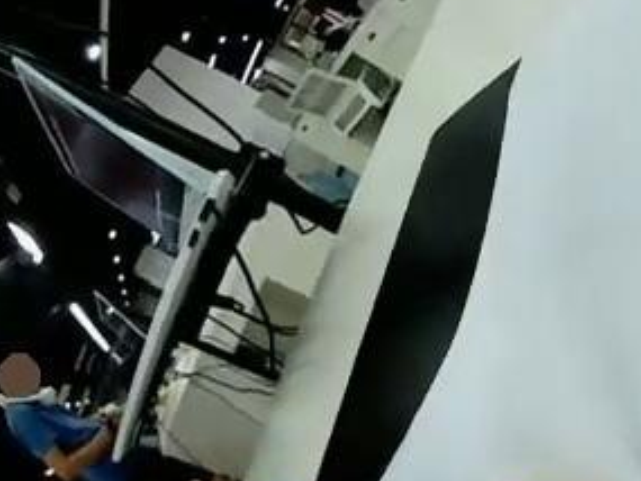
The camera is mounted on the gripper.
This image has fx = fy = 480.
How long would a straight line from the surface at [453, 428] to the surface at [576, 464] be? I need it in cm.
approx 6 cm
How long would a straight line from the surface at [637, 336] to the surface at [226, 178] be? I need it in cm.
approx 36 cm
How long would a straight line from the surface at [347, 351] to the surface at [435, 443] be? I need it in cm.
approx 15 cm
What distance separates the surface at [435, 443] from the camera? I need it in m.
Depth: 0.16 m.
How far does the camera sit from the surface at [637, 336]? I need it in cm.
10 cm from the camera.
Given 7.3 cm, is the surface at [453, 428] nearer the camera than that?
No.
